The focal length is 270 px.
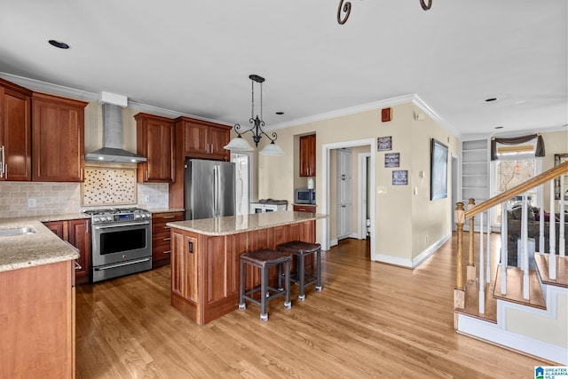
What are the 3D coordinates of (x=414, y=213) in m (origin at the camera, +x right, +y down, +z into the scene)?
(2.01, 0.37, 4.17)

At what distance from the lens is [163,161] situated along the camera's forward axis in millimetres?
4547

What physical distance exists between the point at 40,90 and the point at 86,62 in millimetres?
1236

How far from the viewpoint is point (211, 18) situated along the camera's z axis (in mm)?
2213

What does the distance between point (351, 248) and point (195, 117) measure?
403 centimetres

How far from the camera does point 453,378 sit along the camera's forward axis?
179cm

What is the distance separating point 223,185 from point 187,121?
1.27 metres

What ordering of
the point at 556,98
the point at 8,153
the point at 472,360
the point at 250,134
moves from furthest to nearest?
the point at 250,134 > the point at 556,98 > the point at 8,153 > the point at 472,360

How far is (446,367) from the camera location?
1.90 m

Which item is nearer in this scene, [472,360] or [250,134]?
[472,360]

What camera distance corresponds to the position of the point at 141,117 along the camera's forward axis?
4.32 m

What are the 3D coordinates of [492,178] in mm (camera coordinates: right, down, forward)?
(5476, -280, 7082)

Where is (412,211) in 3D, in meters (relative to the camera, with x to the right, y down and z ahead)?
(1.96, 0.34, 4.11)

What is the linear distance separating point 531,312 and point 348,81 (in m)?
2.95

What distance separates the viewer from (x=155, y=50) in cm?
272

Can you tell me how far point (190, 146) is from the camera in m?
4.65

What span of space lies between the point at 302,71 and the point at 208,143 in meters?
2.39

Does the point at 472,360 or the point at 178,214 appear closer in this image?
the point at 472,360

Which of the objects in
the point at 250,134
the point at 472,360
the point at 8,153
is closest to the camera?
the point at 472,360

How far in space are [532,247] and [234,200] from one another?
4.42m

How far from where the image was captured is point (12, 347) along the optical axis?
4.75 feet

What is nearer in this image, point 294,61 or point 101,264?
point 294,61

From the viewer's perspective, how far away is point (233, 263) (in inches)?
109
